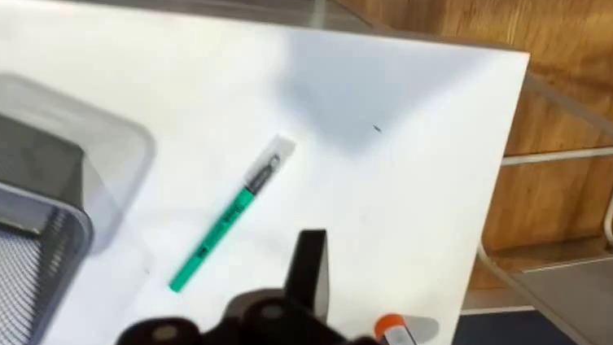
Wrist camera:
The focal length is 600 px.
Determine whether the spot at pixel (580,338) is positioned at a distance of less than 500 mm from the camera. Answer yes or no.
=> No
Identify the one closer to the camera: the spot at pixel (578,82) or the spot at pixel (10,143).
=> spot at pixel (10,143)
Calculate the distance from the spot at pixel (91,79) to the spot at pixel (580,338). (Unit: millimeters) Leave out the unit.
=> 972
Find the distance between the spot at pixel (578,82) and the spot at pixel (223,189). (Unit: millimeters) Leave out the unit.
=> 1105
